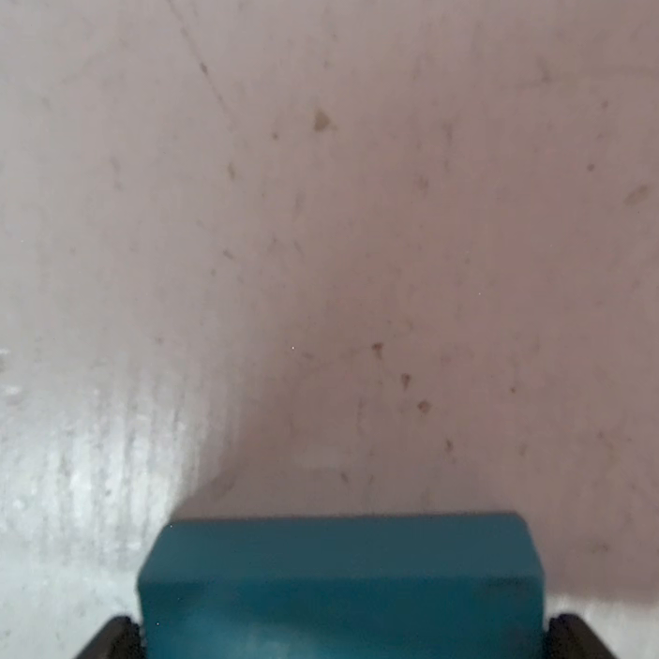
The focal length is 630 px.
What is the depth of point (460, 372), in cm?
9.8
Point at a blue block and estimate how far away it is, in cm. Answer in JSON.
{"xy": [327, 633], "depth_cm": 9.1}
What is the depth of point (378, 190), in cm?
9.2
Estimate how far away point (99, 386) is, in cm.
10.1
